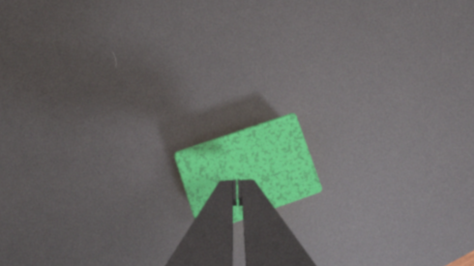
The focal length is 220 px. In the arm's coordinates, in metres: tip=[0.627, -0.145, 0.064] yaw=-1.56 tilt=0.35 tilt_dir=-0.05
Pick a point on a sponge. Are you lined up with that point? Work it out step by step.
Sponge: pixel (251, 159)
Where the gripper would land: (235, 175)
Gap right in the image ~ 0.012 m
Gap up in the image ~ 0.011 m
Image right, in the arm's axes = (cos(yaw), sin(yaw)) = (cos(-1.56), sin(-1.56)) = (0.011, -1.000)
Image up, in the arm's axes = (-sin(yaw), cos(yaw)) = (1.000, 0.011)
Move = gap right * image right + gap up * image up = 0.012 * (0.011, -1.000) + 0.011 * (1.000, 0.011) = (0.011, -0.012) m
New position = tip + move = (0.627, -0.145) + (0.011, -0.012) = (0.638, -0.157) m
Length of the move = sqrt(0.011**2 + (-0.012)**2) = 0.016 m
Lined up (within 0.02 m)? 0.016 < 0.02, so yes
